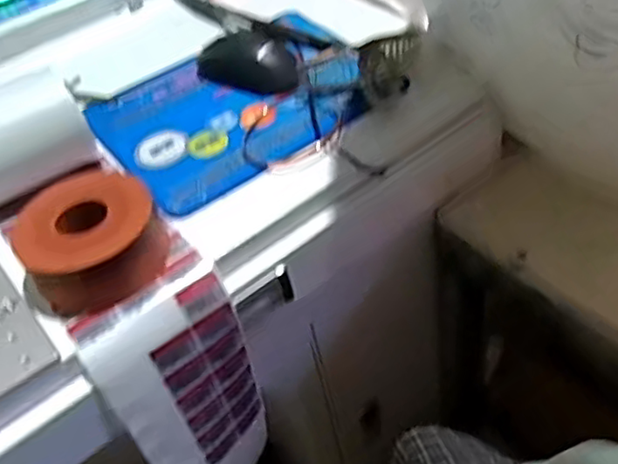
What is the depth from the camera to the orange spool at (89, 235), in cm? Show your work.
Edge pixels: (27, 275), (155, 206)
Real span across the line of sight ≈ 10.7 cm
Span in pixels = sqrt((155 - 27)^2 + (275 - 206)^2) = 145 px
Focal length ≈ 660 px
Distance from the camera = focal length * real span / span in pixels = 660 * 10.7 / 145 = 48.7 cm
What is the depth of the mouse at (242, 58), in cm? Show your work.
Edge pixels: (198, 56), (300, 82)
Real span across the line of sight ≈ 10.2 cm
Span in pixels = sqrt((300 - 198)^2 + (82 - 56)^2) = 105 px
Distance from the camera = focal length * real span / span in pixels = 660 * 10.2 / 105 = 64.1 cm
